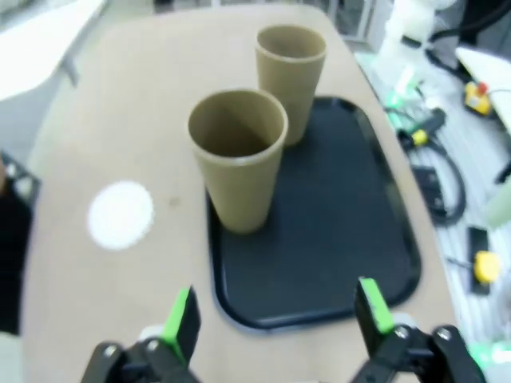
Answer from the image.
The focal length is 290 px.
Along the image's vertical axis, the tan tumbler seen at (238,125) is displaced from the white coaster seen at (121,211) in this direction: up.
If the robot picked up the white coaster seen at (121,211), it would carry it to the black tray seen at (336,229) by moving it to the right in the frame.
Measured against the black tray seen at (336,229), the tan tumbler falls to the left in the image.
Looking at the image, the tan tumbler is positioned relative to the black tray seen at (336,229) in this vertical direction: up.
